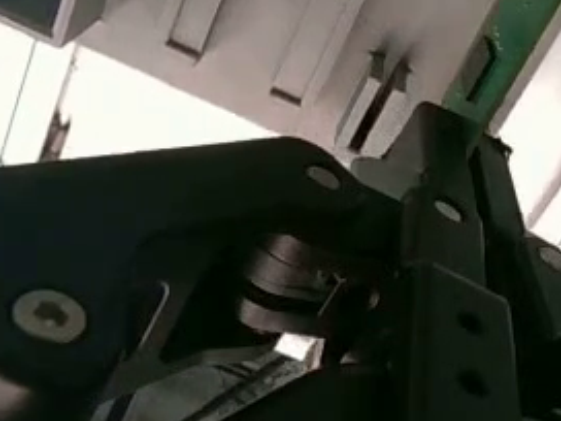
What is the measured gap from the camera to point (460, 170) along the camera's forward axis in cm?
13.8

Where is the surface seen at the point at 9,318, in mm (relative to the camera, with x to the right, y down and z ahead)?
(-24, 10, 76)

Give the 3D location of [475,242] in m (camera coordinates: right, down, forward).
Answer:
(0.029, 0.005, 0.117)

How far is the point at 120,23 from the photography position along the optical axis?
328 millimetres

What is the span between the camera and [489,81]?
0.527ft

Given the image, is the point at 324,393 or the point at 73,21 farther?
the point at 73,21

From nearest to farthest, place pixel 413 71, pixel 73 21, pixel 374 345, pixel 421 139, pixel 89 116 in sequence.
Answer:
1. pixel 374 345
2. pixel 421 139
3. pixel 73 21
4. pixel 413 71
5. pixel 89 116

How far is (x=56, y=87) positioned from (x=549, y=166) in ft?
0.687

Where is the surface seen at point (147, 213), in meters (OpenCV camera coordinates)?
(-0.015, 0.000, 0.096)

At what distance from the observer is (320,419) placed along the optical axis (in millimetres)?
82

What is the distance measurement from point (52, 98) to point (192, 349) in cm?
27.2

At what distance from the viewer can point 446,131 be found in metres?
0.153

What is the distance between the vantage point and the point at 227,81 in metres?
0.332

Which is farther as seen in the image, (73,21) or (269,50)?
(269,50)

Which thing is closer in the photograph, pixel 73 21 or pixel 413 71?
pixel 73 21

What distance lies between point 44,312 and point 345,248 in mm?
50

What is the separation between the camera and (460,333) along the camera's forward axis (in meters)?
0.090

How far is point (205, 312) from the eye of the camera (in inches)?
4.42

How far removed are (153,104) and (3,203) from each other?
267 mm

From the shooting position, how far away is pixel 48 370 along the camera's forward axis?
0.241 ft

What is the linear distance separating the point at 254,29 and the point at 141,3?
1.74 inches

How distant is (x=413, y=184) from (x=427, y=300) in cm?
4.1

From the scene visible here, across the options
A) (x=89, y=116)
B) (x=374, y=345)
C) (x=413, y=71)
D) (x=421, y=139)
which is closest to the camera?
(x=374, y=345)
